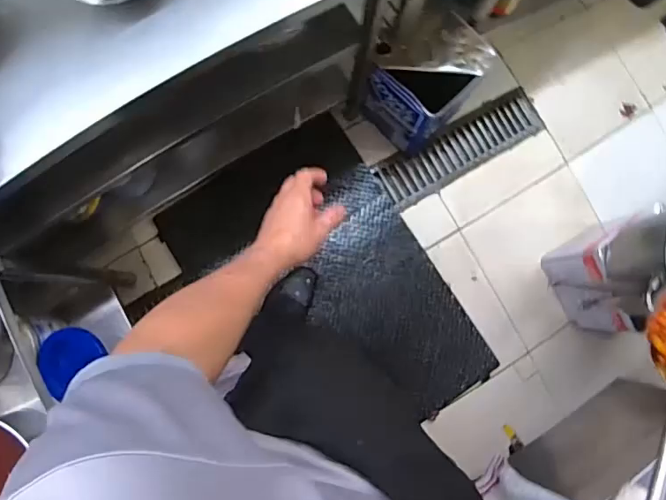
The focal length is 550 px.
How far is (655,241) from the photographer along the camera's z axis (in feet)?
3.589

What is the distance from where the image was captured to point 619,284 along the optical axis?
3.558ft

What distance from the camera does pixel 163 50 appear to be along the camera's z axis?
67.0 centimetres

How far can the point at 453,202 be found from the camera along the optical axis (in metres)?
1.515

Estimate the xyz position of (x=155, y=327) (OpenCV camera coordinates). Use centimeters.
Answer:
(-14.3, 6.3, 42.1)

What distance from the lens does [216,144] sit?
1.271 m

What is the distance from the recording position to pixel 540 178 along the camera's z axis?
154.0 centimetres

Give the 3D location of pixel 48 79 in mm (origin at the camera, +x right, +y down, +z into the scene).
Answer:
(-399, -230, 657)

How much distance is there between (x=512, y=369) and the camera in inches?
57.89

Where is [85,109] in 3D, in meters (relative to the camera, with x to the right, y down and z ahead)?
(-0.334, -0.183, 0.659)

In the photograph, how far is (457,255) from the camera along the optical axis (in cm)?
151.6

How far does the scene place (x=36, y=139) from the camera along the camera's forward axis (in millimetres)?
653
